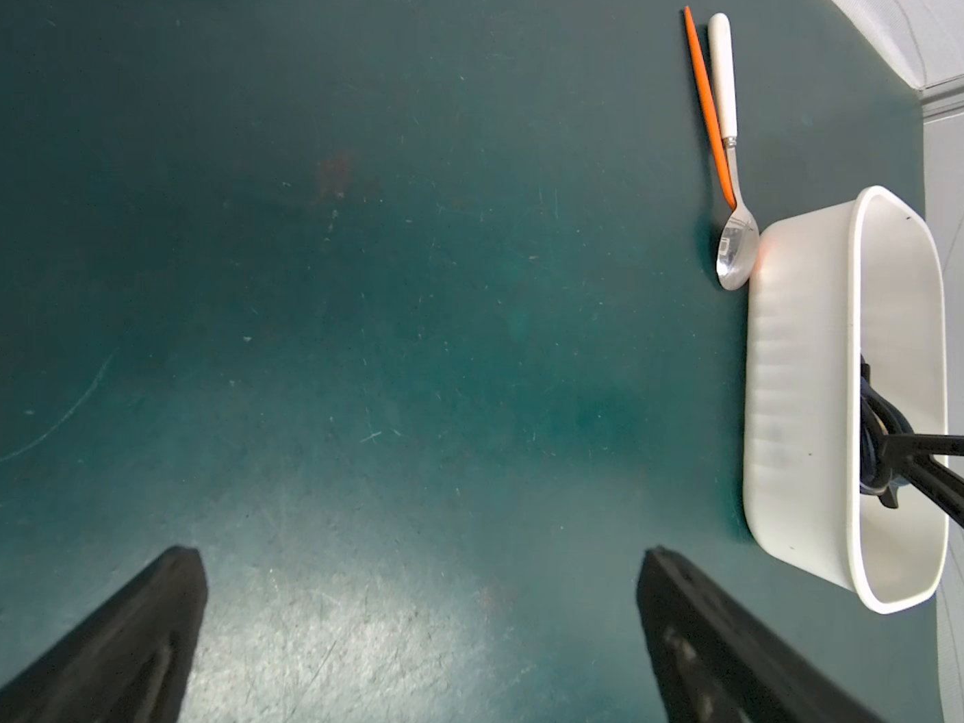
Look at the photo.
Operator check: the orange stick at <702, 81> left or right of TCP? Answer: Easy: right.
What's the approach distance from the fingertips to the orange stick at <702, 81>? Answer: The orange stick at <702, 81> is 10.8 in ahead.
